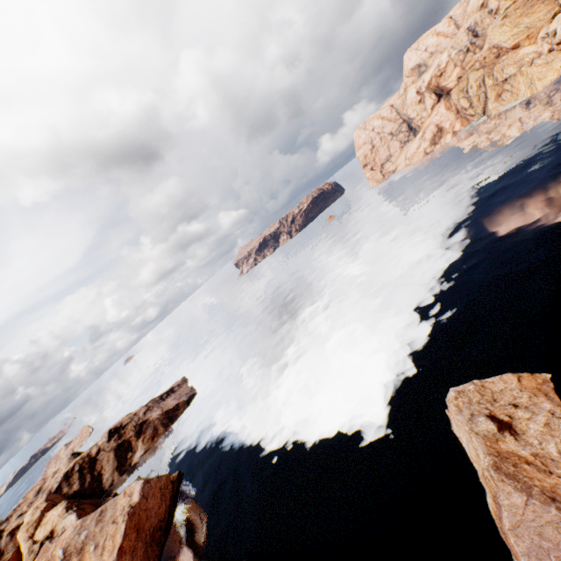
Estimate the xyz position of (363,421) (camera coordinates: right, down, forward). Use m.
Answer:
(9.80, 16.65, 33.19)

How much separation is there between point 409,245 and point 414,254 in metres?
5.18

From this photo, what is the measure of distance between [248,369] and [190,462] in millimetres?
21807

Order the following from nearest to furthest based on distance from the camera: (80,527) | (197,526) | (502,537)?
(502,537) < (197,526) < (80,527)

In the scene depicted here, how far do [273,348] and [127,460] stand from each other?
45.8 metres

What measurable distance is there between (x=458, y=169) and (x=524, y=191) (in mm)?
35540

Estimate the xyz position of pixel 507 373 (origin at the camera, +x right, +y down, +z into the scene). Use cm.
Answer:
(2037, 836, 2512)

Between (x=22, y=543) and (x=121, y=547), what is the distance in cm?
3851

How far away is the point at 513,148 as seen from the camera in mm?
65312

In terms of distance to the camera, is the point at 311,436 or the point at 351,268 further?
the point at 351,268

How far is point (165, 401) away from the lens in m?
78.6

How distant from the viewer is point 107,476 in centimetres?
6794

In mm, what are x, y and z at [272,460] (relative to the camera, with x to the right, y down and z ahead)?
(-1132, 24483, 38125)

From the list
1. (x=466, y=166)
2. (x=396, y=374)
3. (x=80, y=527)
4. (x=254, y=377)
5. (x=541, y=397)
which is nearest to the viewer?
(x=541, y=397)

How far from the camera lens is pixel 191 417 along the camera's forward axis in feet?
222

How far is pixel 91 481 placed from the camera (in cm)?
6725

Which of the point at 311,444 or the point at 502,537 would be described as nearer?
the point at 502,537

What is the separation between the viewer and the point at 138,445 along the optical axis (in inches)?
2768

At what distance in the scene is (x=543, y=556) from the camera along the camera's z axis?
53.7ft

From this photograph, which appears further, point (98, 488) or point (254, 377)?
point (98, 488)

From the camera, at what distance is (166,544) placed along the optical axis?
3900 cm

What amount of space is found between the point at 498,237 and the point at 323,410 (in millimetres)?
37360

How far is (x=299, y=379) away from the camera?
49.5 meters
